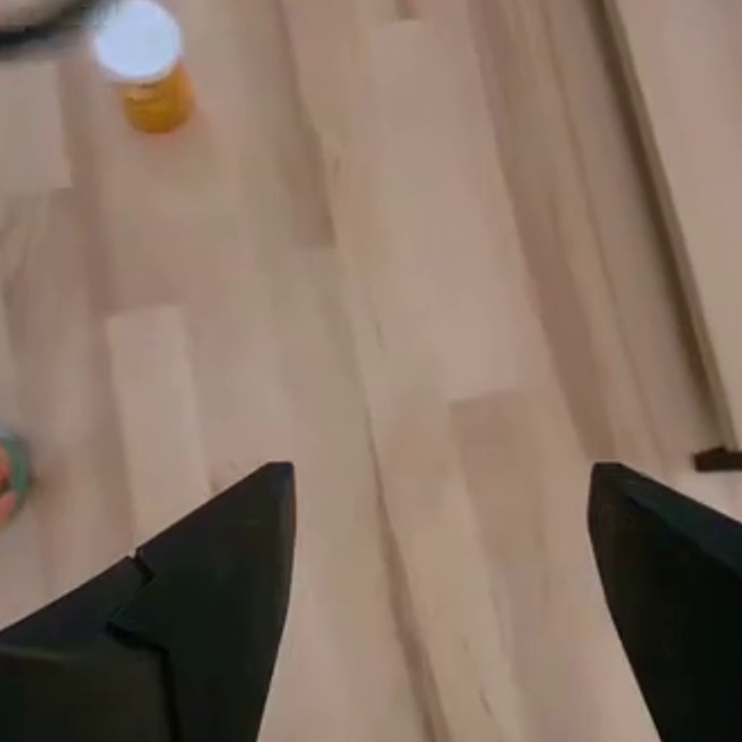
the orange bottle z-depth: 14 inches
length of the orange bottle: 3 inches
